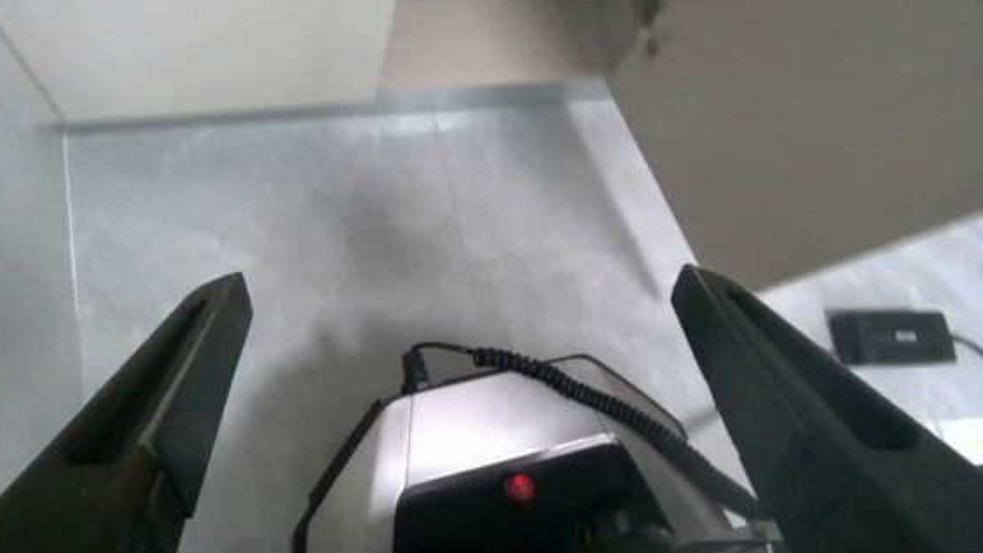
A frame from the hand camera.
1. What distance is the small dark box from the camera at?
~98.4 cm
2. If you measured the small dark box with a tape, what would you get along its longest side?
~21.6 cm
